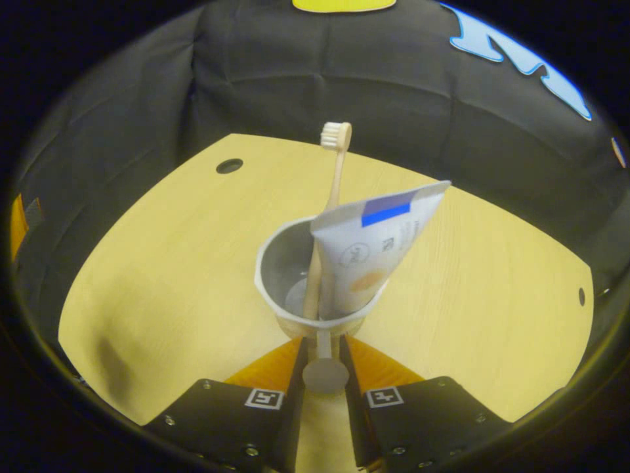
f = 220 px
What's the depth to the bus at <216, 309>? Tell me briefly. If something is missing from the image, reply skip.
skip

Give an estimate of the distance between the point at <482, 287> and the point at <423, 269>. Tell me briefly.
Approximately 12.8cm.

